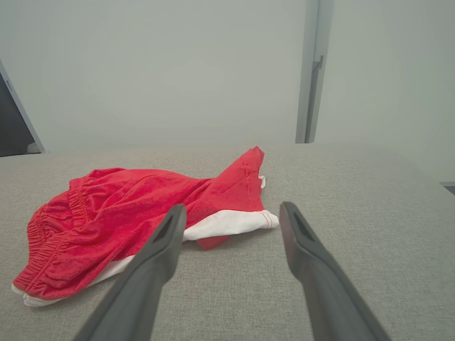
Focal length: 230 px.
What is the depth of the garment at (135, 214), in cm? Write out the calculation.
True span ≈ 27.0 cm
Edge pixels: (29, 251), (258, 173)
Span in the image = √((258 - 29)² + (251 - 173)²) = 242 px
Depth = focal length · true span / span in the image = 230 · 27.0 / 242 = 25.7 cm
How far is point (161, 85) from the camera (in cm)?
73.7
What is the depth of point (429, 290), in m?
0.21
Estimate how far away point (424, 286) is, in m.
0.21
